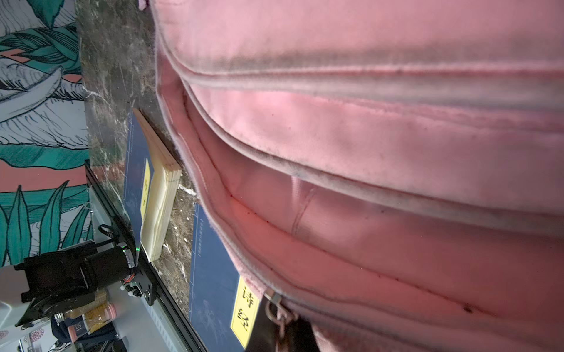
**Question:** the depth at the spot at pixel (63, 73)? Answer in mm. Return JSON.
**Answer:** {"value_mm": 434}

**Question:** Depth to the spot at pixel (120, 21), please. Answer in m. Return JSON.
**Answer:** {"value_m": 0.269}

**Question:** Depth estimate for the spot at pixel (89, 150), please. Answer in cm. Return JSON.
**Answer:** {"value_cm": 48.8}

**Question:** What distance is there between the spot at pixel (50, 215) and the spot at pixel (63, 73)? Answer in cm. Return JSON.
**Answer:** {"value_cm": 36.0}

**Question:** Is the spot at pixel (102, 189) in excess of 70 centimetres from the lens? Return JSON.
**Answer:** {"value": false}

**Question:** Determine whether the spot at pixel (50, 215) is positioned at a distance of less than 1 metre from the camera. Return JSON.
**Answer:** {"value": true}

